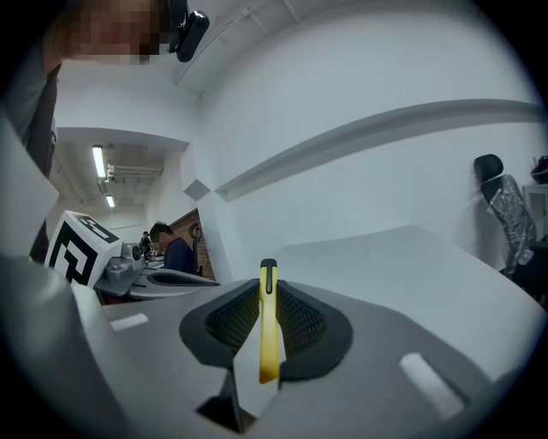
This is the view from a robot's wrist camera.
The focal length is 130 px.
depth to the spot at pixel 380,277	681 millimeters.
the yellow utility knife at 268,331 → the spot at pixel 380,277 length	998 millimeters.
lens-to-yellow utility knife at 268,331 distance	81 millimeters.
